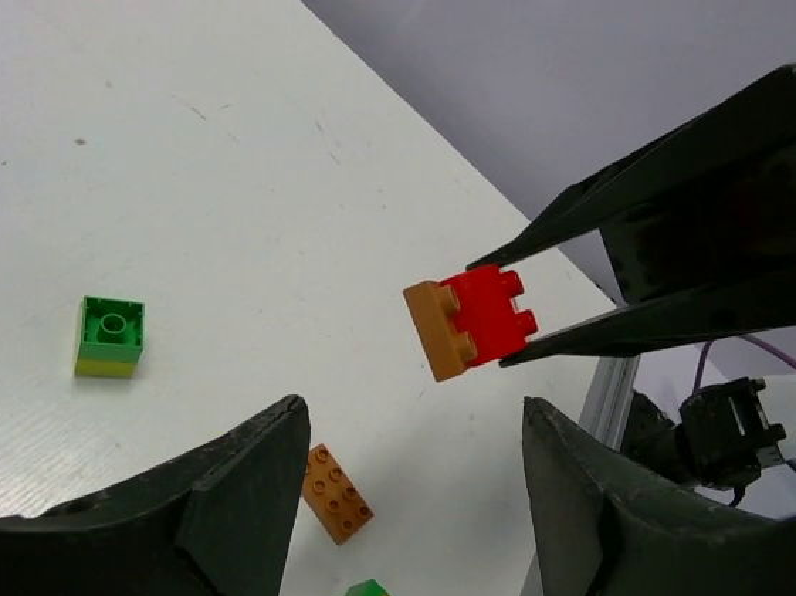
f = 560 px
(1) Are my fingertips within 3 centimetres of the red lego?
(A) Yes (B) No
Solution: B
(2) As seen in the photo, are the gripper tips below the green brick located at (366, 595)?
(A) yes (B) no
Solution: B
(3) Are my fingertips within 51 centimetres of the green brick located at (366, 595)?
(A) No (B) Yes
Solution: B
